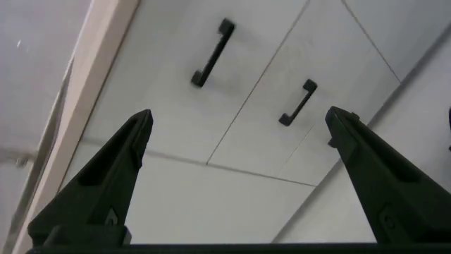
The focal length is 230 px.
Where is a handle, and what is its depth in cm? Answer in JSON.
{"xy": [226, 28], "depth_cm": 30.5}
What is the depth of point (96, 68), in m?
0.241
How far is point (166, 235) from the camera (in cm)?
48.7
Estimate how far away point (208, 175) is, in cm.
44.9
